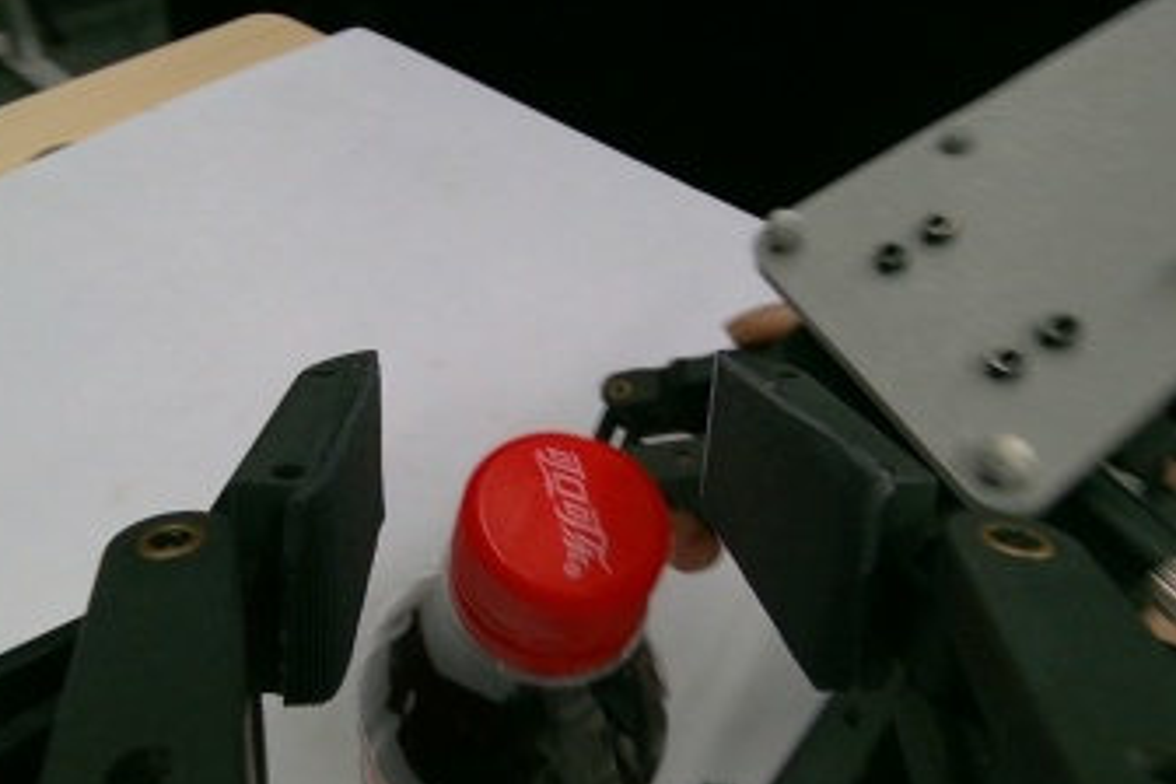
- How far does the camera sit from the red cap, in metres? Format: JSON
- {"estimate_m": 0.117}
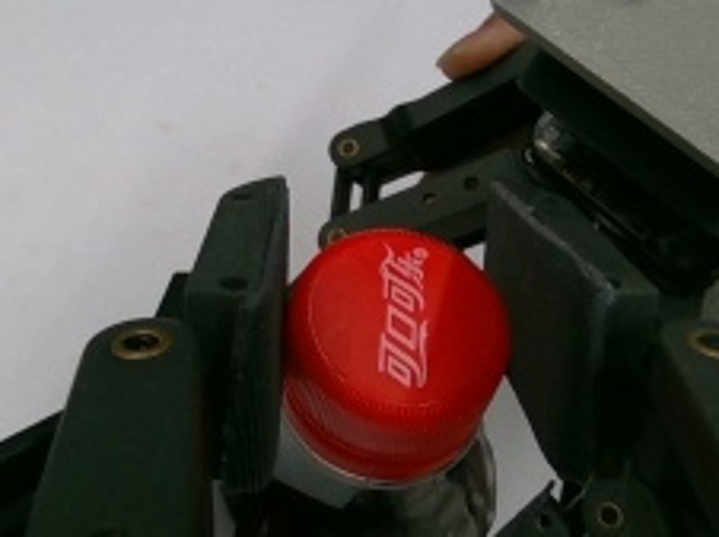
- How far does the camera sit from the red cap, in metres? Format: JSON
- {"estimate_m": 0.088}
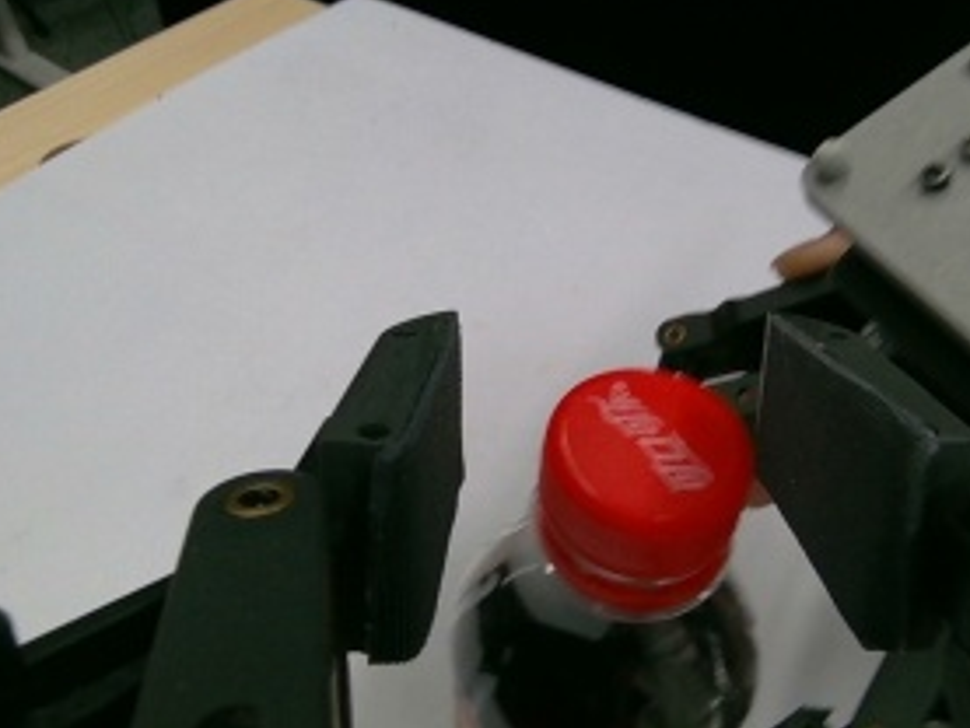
- How far does the camera sit from the red cap, in metres? Format: JSON
- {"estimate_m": 0.112}
